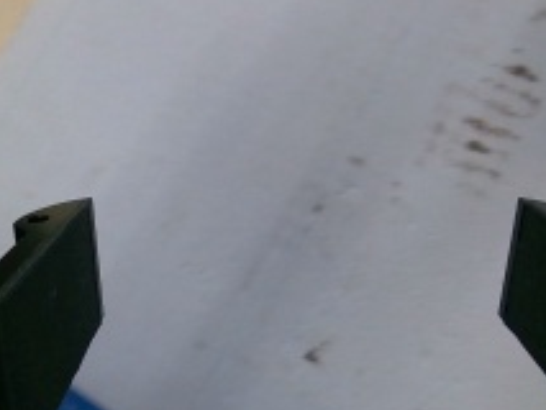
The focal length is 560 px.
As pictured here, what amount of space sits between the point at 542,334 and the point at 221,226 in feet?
0.688

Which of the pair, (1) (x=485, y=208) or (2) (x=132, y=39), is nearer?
(1) (x=485, y=208)

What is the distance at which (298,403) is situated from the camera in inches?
10.87

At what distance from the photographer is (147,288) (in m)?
0.293

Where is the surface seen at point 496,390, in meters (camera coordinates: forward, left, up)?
(0.269, -0.107, -0.090)

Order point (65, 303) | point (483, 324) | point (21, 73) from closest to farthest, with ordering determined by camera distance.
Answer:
point (65, 303) < point (483, 324) < point (21, 73)

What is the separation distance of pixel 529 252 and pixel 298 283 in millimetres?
185

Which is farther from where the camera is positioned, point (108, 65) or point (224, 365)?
point (108, 65)

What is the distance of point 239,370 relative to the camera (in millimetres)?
281

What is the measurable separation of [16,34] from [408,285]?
26.4 cm

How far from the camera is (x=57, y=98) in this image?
0.315m

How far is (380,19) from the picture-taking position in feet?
0.995

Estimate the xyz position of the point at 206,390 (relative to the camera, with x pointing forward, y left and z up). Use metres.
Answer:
(0.281, 0.034, -0.095)

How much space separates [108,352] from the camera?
289mm

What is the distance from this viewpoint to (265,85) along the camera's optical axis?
30.4 cm

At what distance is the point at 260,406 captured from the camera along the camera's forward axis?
0.278 meters

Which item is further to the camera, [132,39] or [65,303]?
[132,39]

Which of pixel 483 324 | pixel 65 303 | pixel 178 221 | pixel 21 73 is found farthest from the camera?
pixel 21 73

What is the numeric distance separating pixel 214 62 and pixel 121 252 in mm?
116

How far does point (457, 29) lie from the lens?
0.298 meters

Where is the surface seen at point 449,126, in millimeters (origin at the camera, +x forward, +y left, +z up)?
(291, -91, 40)

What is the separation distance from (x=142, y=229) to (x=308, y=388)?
0.120m

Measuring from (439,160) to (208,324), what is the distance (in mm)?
146
